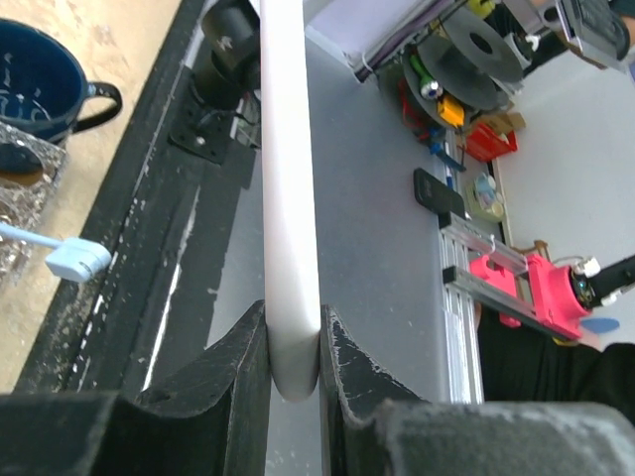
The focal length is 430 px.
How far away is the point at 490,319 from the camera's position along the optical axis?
929 millimetres

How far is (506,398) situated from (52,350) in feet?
2.85

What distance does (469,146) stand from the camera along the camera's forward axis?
279.1cm

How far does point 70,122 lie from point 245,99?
0.28 metres

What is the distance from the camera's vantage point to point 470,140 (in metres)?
2.75

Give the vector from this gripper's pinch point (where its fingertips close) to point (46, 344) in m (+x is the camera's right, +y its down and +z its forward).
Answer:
(-0.220, 0.064, 0.207)

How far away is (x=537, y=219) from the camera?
8.067 feet

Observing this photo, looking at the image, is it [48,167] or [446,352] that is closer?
[48,167]

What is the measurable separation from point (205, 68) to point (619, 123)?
2588 mm

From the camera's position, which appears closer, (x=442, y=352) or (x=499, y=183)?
(x=442, y=352)

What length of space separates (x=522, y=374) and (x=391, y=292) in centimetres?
47.6

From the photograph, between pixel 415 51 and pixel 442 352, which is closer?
pixel 442 352

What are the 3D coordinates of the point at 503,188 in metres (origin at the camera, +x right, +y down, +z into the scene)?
(1.187, -0.313, 2.719)

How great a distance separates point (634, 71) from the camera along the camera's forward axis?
2398 millimetres

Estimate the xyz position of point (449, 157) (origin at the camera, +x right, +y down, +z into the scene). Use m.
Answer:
(0.271, -0.165, 0.875)

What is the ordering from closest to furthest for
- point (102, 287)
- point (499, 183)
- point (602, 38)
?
point (102, 287)
point (602, 38)
point (499, 183)

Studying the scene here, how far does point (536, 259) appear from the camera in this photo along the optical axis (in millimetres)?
892

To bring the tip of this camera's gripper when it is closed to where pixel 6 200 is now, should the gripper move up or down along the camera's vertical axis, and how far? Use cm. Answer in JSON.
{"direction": "up", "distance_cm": 5.0}

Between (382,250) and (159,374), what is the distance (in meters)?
0.38

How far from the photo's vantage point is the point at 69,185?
414 millimetres

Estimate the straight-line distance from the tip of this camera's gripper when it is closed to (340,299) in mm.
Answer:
428

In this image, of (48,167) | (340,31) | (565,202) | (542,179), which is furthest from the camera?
(542,179)

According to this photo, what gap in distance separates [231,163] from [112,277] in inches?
8.26

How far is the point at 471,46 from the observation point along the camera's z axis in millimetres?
754

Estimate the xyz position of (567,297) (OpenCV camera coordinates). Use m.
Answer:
(0.485, 0.117, 0.824)

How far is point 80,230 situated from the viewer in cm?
40.6

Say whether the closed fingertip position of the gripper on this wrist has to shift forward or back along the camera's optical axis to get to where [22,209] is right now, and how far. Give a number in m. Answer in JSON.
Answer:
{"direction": "forward", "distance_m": 0.134}
